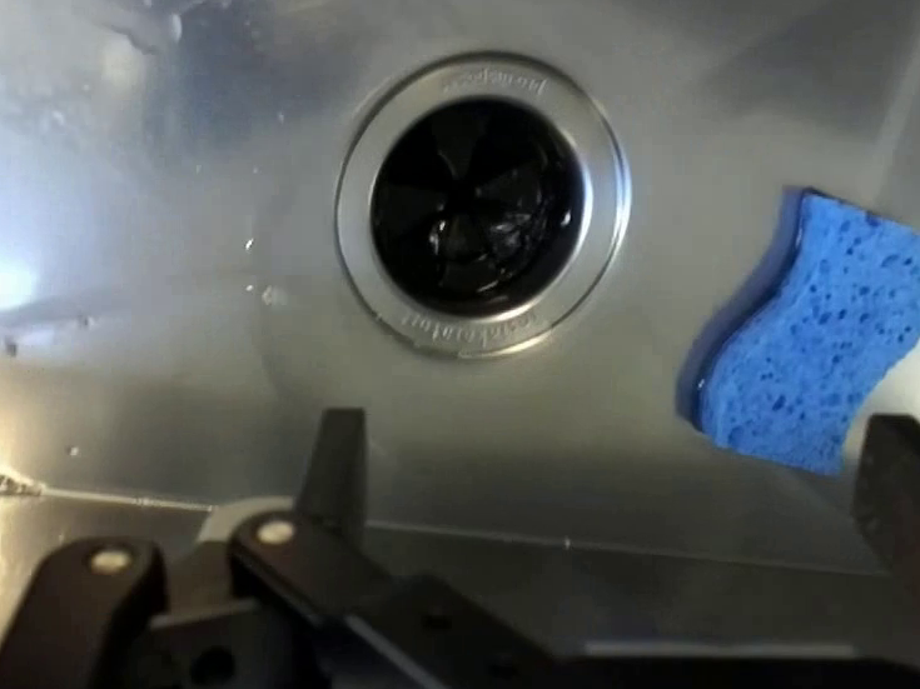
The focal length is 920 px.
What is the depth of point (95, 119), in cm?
31.0
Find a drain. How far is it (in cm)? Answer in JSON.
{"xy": [480, 208], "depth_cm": 39.4}
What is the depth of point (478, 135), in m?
0.374
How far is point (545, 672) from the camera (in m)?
0.084
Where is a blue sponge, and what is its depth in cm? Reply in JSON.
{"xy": [825, 331], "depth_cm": 38.8}
